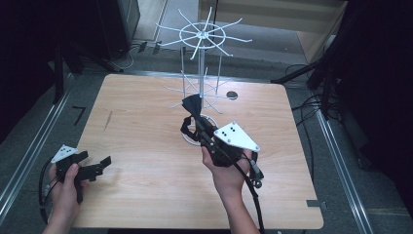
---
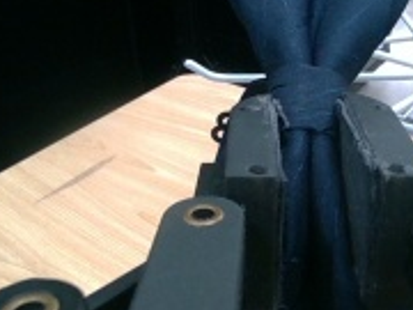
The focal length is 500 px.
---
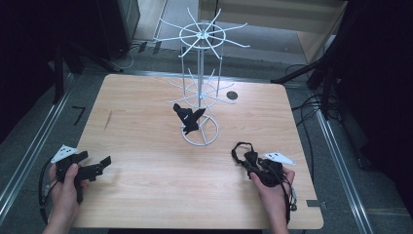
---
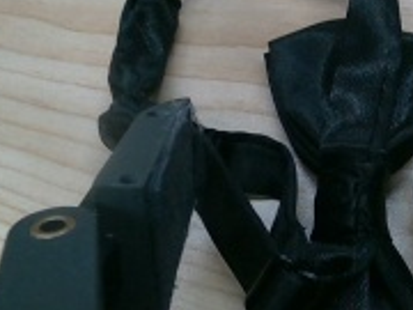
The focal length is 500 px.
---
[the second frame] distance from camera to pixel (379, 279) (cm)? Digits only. 7.9
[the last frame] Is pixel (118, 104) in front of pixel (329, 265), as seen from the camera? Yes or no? No
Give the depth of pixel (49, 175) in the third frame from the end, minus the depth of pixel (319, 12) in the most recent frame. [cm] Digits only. 36.9
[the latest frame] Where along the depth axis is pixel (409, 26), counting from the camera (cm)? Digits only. 13.3
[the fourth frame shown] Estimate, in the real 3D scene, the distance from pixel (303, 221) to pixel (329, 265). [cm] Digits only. 2.4
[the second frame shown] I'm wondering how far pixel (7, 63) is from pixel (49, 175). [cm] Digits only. 78.9
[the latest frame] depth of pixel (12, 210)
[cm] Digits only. 13.9
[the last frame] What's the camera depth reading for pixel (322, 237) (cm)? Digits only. 10.1
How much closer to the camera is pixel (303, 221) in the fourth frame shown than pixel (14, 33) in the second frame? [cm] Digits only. 107.0
